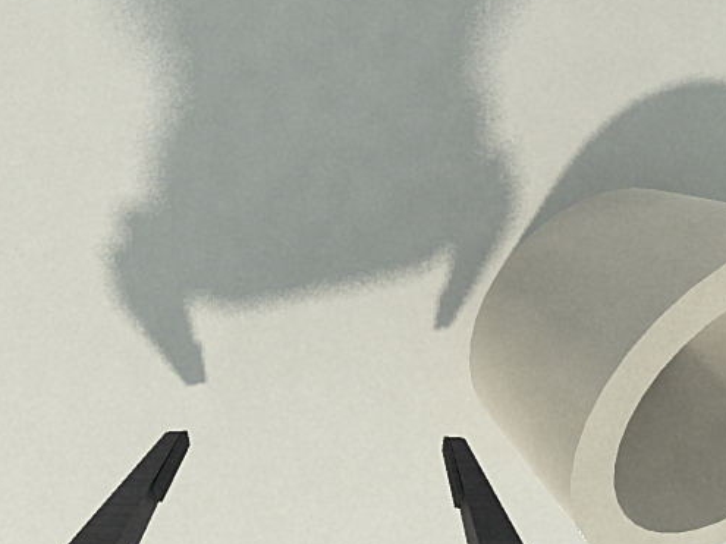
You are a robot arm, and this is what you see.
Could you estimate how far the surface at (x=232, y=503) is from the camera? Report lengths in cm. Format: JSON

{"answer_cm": 13.3}

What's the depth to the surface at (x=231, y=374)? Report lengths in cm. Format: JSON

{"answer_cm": 11.6}

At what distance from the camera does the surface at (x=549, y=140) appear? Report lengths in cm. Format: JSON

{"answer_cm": 11.5}

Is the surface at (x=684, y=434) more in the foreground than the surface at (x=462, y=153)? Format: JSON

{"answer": false}

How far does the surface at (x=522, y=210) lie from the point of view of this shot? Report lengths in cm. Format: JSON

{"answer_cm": 12.1}

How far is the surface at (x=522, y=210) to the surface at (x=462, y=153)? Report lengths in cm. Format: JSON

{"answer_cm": 2.7}

